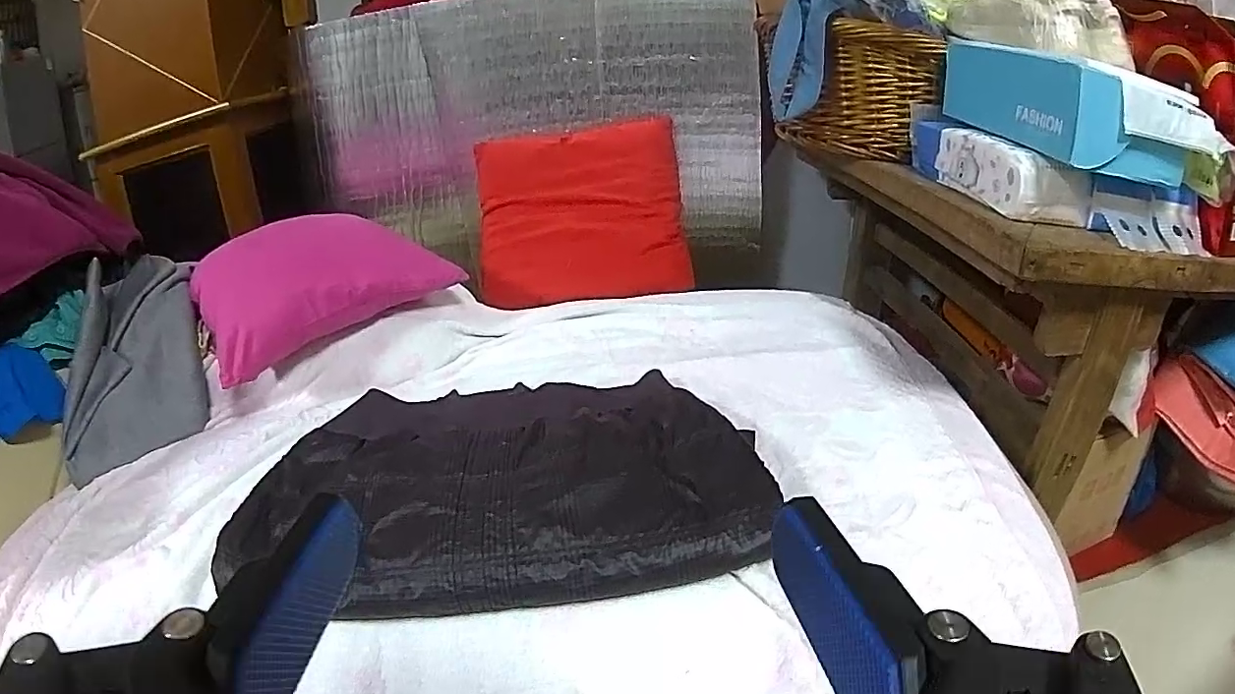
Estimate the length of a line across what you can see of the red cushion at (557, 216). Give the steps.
True size ≈ 40.7 cm
Edges: (480, 225), (681, 202)
Size in pixels = √((681 - 480)² + (225 - 202)²) = 202 px
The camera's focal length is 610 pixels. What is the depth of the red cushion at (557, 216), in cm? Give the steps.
Depth = focal length × true size / size in pixels = 610 × 40.7 / 202 = 122.9 cm
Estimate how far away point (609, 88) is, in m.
1.199
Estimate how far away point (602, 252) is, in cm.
112.8
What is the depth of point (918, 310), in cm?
111.4
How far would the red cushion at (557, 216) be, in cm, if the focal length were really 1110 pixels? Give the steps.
Depth = focal length × true size / size in pixels = 1110 × 40.7 / 202 = 223.6 cm
